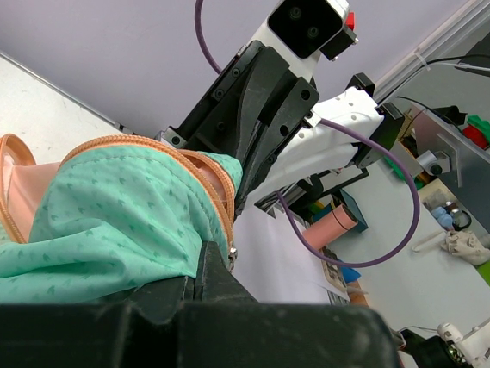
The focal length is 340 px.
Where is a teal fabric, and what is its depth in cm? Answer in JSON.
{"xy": [126, 219], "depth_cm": 10.7}
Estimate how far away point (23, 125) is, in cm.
47.4
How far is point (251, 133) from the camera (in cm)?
21.1
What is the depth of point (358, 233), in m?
2.625
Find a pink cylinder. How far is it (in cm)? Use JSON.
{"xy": [334, 224], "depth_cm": 87.2}
